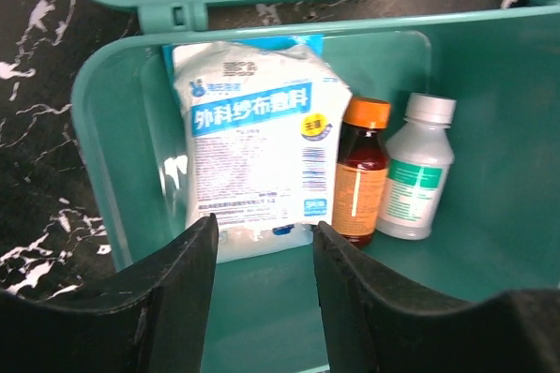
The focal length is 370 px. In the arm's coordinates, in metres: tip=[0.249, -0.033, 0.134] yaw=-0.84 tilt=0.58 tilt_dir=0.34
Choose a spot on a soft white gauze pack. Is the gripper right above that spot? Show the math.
Soft white gauze pack: pixel (247, 137)
Going straight down, the gripper lands at: (236, 173)
Error right in the image ≈ 0.007 m
Error up in the image ≈ 0.021 m
Image right, in the arm's axes = (cos(yaw), sin(yaw)) = (cos(-0.84), sin(-0.84)) = (0.667, -0.745)
Image up, in the arm's axes = (-sin(yaw), cos(yaw)) = (0.745, 0.667)
Move = error right × image right + error up × image up = 0.007 × (0.667, -0.745) + 0.021 × (0.745, 0.667) = (0.020, 0.009) m
Target = tip + move = (0.249, -0.033) + (0.020, 0.009) = (0.269, -0.024) m
Distance to move = √(0.020² + 0.009²) = 0.022 m
Lined up (within 0.02 m)? 0.022 ≥ 0.02, so no
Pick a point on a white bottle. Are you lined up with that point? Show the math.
White bottle: pixel (416, 179)
Going straight down, the gripper lands at: (236, 173)
Error right in the image ≈ 0.120 m
Error up in the image ≈ -0.013 m
Image right, in the arm's axes = (cos(yaw), sin(yaw)) = (cos(-0.84), sin(-0.84)) = (0.667, -0.745)
Image up, in the arm's axes = (-sin(yaw), cos(yaw)) = (0.745, 0.667)
Move = error right × image right + error up × image up = 0.120 × (0.667, -0.745) + (-0.013) × (0.745, 0.667) = (0.070, -0.098) m
Target = tip + move = (0.249, -0.033) + (0.070, -0.098) = (0.319, -0.131) m
Distance to move = √(0.070² + (-0.098)²) = 0.120 m
Lined up (within 0.02 m)? 0.120 ≥ 0.02, so no
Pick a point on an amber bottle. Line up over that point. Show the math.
Amber bottle: pixel (361, 174)
Going straight down, the gripper lands at: (236, 173)
Error right in the image ≈ 0.080 m
Error up in the image ≈ -0.007 m
Image right, in the arm's axes = (cos(yaw), sin(yaw)) = (cos(-0.84), sin(-0.84)) = (0.667, -0.745)
Image up, in the arm's axes = (-sin(yaw), cos(yaw)) = (0.745, 0.667)
Move = error right × image right + error up × image up = 0.080 × (0.667, -0.745) + (-0.007) × (0.745, 0.667) = (0.048, -0.064) m
Target = tip + move = (0.249, -0.033) + (0.048, -0.064) = (0.297, -0.097) m
Distance to move = √(0.048² + (-0.064)²) = 0.080 m
Lined up to begin with (within 0.02 m)? 0.080 ≥ 0.02, so no
